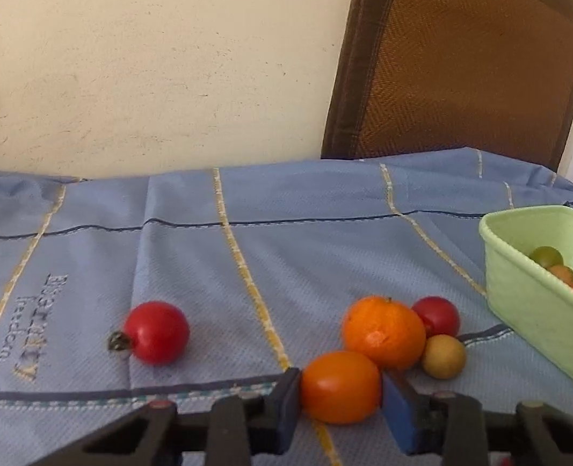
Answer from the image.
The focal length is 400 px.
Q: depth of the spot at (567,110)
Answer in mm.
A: 459
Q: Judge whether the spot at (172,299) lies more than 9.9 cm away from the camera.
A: Yes
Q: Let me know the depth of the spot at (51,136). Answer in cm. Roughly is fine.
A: 33
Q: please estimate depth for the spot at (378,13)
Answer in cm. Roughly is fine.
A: 33
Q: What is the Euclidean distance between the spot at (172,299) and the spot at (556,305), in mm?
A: 208
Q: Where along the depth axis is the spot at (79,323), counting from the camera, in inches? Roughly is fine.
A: 7
